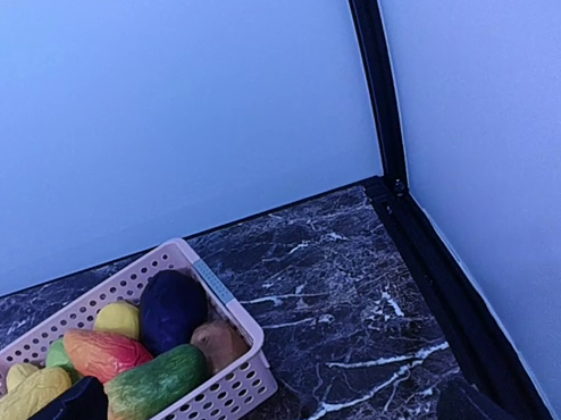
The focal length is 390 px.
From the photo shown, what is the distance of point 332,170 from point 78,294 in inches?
17.46

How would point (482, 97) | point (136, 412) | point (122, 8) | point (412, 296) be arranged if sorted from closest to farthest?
point (136, 412) → point (482, 97) → point (412, 296) → point (122, 8)

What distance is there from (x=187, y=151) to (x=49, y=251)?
12.66 inches

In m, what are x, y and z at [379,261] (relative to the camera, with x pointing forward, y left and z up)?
(0.440, -0.115, -0.060)

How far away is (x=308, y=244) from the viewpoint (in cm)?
49.9

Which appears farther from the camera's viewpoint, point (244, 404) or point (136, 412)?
point (244, 404)

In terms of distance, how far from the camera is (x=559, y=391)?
252 mm

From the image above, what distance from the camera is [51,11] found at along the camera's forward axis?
1.330 feet

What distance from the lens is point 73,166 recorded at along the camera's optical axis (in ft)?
1.728

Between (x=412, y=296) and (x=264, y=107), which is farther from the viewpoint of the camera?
(x=264, y=107)

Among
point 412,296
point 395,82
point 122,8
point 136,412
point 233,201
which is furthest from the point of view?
point 233,201

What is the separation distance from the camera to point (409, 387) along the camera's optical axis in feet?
1.007

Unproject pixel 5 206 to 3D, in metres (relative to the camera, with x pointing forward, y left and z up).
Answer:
(0.542, 0.463, 0.006)

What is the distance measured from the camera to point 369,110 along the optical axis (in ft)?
1.794

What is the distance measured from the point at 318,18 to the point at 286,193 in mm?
264

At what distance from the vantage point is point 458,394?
85 mm

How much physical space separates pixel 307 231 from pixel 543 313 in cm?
31.8

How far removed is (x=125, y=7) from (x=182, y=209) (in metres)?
0.311

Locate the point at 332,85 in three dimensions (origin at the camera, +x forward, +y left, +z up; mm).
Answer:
(519, -72, 172)

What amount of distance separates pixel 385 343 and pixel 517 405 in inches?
5.55

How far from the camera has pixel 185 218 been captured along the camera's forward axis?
599mm

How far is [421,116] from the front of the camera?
17.44 inches

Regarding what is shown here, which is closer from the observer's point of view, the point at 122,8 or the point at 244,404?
the point at 244,404
